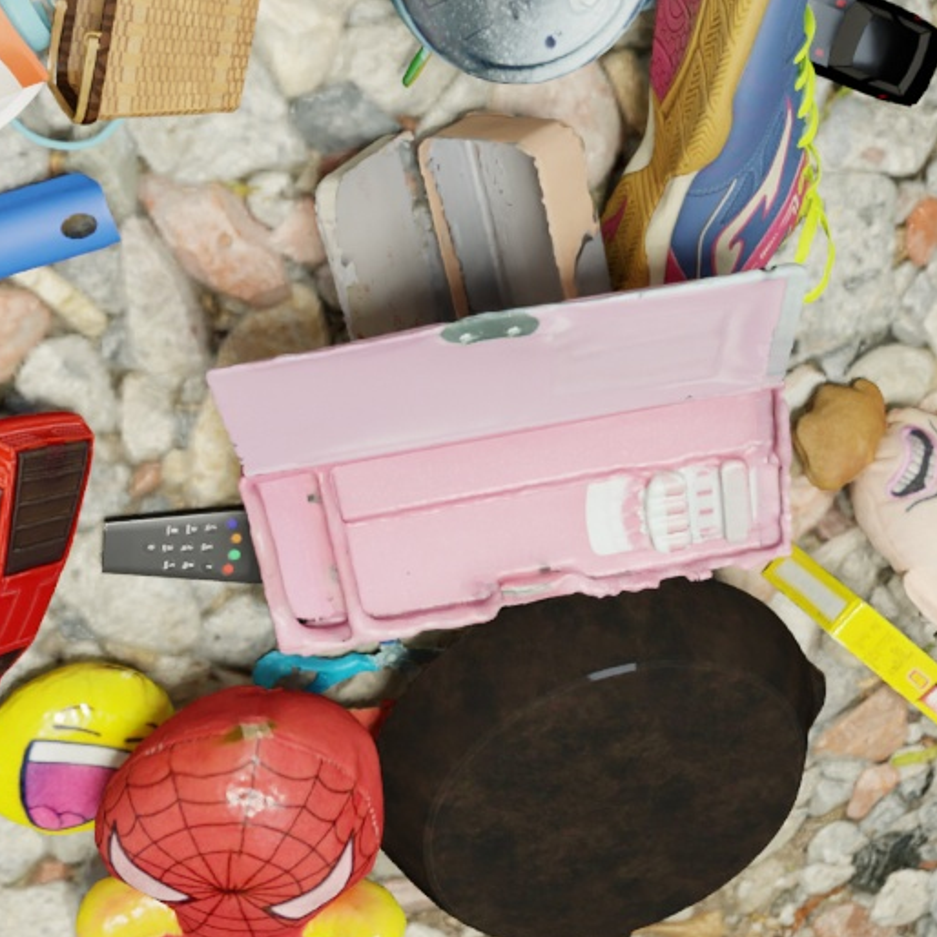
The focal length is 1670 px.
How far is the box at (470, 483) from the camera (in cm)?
68.9
